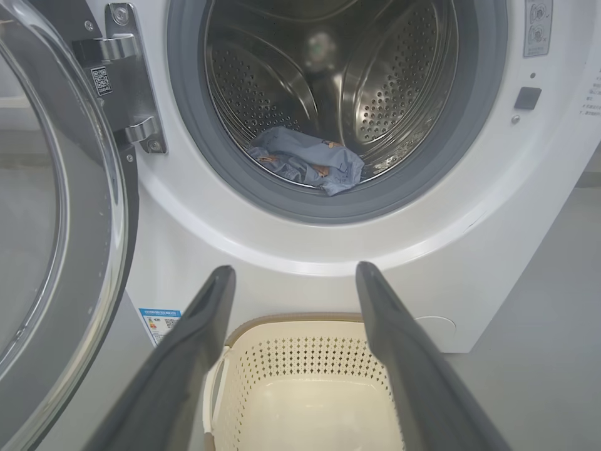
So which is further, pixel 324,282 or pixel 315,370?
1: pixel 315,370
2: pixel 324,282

1: pixel 315,370

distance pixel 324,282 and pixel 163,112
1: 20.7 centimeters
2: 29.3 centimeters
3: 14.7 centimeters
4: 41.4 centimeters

2: 29.3 centimeters

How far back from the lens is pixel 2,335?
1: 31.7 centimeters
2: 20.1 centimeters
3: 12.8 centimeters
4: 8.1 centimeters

2: 20.1 centimeters

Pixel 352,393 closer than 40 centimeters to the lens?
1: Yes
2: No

2: No

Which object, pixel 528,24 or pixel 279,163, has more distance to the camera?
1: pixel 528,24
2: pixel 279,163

2: pixel 279,163

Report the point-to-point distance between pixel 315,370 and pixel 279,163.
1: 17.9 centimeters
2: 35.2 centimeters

2: 35.2 centimeters

